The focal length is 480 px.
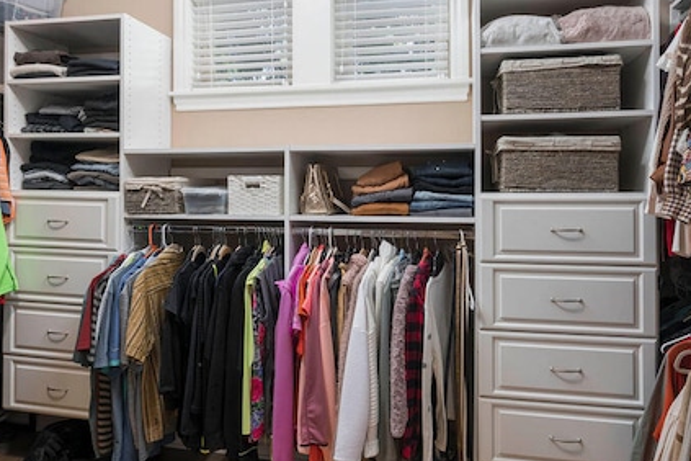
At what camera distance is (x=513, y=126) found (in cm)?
206

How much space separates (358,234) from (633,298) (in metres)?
1.10

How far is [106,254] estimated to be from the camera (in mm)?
2304

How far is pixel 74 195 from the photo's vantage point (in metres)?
2.32

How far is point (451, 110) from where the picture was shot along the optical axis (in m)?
2.31

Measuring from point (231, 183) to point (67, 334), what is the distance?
3.50 ft

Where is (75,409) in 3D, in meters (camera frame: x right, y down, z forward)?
(-1.25, 0.83, 2.37)

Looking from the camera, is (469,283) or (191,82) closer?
(469,283)

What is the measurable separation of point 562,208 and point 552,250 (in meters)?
0.16

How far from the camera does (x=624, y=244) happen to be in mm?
1733

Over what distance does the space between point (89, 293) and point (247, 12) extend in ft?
5.26

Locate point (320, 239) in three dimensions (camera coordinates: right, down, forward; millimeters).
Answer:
(-107, 37, 2232)

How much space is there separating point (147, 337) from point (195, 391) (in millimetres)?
303

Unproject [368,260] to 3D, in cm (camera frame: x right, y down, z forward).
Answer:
(10, 12, 200)

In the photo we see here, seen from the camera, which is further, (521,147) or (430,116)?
(430,116)

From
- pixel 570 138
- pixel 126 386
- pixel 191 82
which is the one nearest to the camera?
pixel 570 138

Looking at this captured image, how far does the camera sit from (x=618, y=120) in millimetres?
1842

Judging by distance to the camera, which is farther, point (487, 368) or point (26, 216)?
point (26, 216)

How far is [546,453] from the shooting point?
1.84m

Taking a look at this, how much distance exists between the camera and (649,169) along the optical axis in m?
1.63

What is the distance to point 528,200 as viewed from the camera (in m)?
1.80

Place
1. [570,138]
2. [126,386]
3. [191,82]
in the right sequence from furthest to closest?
[191,82] > [126,386] > [570,138]

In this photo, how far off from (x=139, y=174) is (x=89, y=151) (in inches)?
14.2
